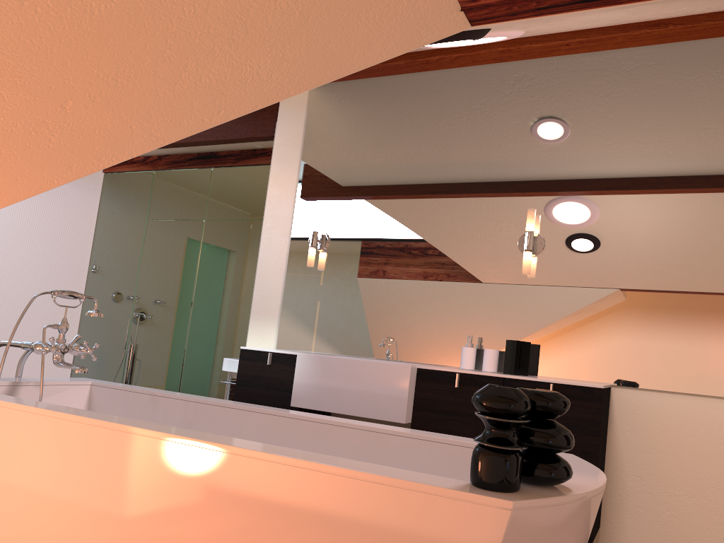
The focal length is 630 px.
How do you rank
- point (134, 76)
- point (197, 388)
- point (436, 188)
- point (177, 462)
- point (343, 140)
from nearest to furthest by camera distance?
point (134, 76) < point (177, 462) < point (436, 188) < point (343, 140) < point (197, 388)

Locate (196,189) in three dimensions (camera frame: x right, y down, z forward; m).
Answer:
(-1.48, -0.96, 5.62)

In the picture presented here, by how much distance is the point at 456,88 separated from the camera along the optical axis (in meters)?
3.51

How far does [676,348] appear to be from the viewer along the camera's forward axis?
2.81 meters

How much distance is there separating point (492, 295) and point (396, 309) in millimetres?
536

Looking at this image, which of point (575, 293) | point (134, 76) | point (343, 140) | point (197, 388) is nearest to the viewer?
point (134, 76)

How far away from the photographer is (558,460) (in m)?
1.33

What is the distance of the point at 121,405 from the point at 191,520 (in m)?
1.23

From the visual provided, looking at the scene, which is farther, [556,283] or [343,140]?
[343,140]

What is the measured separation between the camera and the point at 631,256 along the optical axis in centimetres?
295

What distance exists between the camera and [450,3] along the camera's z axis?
1161 mm

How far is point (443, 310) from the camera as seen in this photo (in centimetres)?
332

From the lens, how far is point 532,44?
2263 millimetres

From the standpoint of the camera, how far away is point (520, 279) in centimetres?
316

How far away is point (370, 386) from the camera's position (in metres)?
2.96

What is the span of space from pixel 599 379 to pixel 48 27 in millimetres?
2686

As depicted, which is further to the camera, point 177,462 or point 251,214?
point 251,214

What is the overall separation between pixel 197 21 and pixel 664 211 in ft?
8.38

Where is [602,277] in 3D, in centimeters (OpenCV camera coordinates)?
(115, -9, 299)

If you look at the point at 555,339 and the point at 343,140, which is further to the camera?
the point at 343,140

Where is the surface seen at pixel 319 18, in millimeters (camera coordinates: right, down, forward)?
(-72, -477, 1073)

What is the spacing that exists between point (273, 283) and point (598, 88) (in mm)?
2095

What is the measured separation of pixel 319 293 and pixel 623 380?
1.69 m
